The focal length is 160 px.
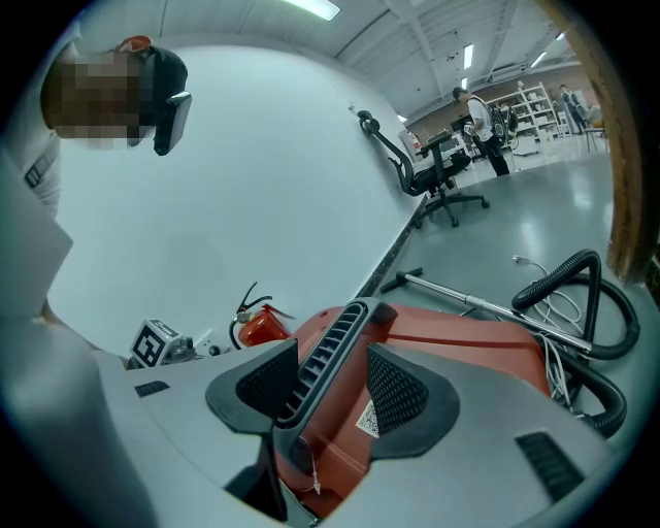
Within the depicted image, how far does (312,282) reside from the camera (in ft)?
2.177

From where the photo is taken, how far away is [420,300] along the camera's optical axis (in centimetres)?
64.6

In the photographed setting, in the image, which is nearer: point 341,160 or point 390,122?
point 341,160

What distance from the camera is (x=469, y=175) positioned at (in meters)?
1.606

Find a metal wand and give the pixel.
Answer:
[485,299]

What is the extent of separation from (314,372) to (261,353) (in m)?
0.037

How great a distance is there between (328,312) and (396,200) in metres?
1.357

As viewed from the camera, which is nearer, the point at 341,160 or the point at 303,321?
the point at 303,321

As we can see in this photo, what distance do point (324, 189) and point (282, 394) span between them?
2.734 ft

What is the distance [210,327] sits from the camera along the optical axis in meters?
0.398

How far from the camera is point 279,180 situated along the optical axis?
2.021ft

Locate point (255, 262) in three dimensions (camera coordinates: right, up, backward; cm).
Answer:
(-28.3, 0.3, -52.2)

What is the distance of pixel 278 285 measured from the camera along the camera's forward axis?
0.568 meters

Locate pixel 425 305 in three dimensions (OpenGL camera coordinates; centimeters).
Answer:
(39.1, -18.3, -60.3)

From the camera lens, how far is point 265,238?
556 millimetres

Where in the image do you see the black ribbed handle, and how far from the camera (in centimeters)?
[324,351], 9.6 centimeters

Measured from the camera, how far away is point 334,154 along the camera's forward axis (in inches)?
33.62

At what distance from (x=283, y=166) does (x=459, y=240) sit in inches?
42.79

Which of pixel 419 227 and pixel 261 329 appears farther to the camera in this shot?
pixel 419 227
